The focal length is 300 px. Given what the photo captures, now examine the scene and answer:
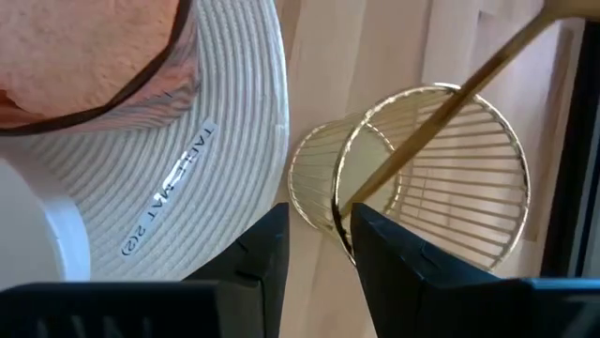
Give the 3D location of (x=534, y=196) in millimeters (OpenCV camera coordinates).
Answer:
(197, 22, 251)

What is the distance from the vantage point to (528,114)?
248 millimetres

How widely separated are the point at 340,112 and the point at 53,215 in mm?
169

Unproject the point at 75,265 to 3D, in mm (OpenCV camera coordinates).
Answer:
(-89, 38, 120)

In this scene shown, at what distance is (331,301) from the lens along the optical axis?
8.49 inches

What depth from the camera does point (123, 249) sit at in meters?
0.186

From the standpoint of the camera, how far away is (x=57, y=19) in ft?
0.366

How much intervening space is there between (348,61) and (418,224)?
0.131 m

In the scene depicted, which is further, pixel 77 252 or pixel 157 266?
pixel 157 266

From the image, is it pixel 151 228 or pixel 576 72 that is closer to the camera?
pixel 151 228

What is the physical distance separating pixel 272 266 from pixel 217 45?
0.169 metres

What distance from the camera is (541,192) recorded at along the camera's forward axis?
251 millimetres

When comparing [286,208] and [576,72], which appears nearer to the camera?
[286,208]

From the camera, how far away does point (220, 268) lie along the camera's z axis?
0.062m

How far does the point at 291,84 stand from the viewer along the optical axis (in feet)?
0.684

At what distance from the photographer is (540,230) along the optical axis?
0.821ft

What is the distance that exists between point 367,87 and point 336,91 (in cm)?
2.4

